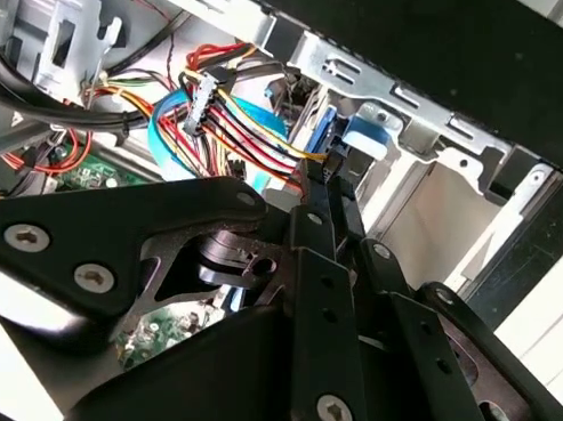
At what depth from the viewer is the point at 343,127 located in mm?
171

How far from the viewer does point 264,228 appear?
0.12 meters

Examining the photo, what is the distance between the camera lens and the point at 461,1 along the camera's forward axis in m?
0.14

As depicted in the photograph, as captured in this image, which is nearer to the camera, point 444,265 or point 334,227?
point 334,227

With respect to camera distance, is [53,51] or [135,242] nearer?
[135,242]

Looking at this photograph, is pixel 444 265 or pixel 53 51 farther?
pixel 53 51

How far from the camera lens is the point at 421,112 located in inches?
6.04

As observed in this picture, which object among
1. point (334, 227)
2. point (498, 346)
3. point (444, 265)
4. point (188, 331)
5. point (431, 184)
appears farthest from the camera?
point (188, 331)

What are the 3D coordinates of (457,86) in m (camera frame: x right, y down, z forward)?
(0.056, -0.040, 0.143)

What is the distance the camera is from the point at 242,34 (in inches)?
5.88

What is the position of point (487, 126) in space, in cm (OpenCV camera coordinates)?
(6.7, -2.8, 14.7)

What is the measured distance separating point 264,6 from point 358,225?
75 millimetres

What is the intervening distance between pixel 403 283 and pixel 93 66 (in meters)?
0.23

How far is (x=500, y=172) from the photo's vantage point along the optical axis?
6.23 inches

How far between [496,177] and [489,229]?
2.2cm

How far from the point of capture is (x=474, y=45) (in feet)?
0.45

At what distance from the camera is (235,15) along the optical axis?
0.481 feet

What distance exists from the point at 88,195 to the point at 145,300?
0.03 metres

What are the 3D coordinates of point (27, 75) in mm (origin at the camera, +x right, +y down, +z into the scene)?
(-178, -95, 321)

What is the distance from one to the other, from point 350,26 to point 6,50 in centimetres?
27.1

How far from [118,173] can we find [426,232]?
0.730 feet

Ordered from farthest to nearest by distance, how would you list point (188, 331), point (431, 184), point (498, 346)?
point (188, 331) > point (431, 184) > point (498, 346)

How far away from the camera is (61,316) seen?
0.07 m
